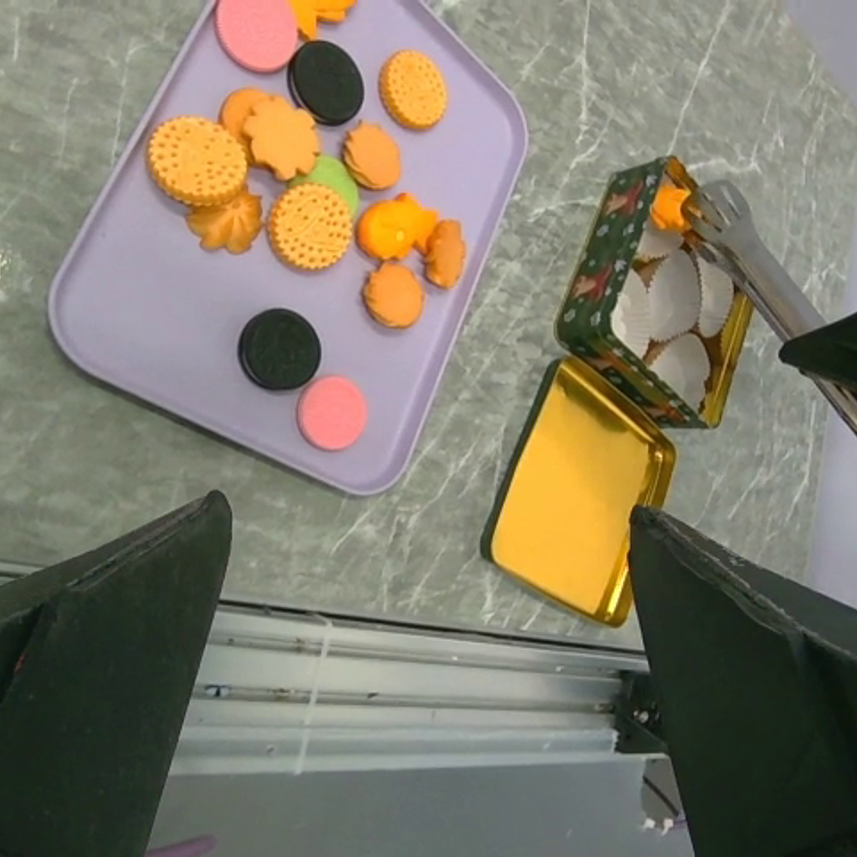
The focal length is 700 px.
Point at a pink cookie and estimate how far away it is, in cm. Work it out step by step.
Position in the image: (256, 31)
Opposite edges: (218, 36), (297, 36)
Size in the image = 297 - 218 = 79 px
Actual size ~ 4.3 cm
Distance from the camera = focal length * actual size / size in the image = 700 * 4.3 / 79 = 38.1 cm
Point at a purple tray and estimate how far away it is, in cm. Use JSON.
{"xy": [149, 311], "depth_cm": 35.7}
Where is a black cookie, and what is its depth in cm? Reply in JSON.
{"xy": [324, 79], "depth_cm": 40.2}
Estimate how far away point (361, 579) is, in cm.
44.5
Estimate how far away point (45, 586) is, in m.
0.094
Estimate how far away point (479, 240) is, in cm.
49.2
